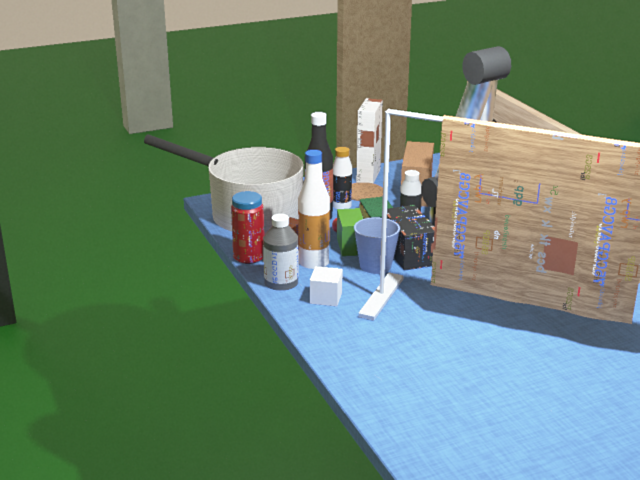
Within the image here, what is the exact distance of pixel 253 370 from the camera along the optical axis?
301.8 cm

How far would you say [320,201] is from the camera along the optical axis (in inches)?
72.81

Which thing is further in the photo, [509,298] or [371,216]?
[371,216]

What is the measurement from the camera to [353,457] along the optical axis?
265.7cm

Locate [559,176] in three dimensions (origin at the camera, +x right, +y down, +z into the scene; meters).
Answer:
(0.382, -0.101, 1.565)

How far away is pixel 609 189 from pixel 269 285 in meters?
0.65

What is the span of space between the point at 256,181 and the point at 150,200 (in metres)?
2.00

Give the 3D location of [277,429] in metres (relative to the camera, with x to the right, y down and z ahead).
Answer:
(-0.120, 0.534, 2.763)

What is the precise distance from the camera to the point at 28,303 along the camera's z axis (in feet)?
11.05

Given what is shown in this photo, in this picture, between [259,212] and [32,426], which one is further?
[32,426]

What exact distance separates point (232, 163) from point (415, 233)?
1.615 ft

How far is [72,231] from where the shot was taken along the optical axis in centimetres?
385.4

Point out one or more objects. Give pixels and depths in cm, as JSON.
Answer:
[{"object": "block", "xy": [326, 286], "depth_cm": 177.0}]

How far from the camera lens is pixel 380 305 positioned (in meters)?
1.77

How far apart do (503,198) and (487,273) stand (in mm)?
144

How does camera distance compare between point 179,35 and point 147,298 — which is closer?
point 147,298

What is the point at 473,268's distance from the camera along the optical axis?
1.69m

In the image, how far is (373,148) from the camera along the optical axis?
2.23 m
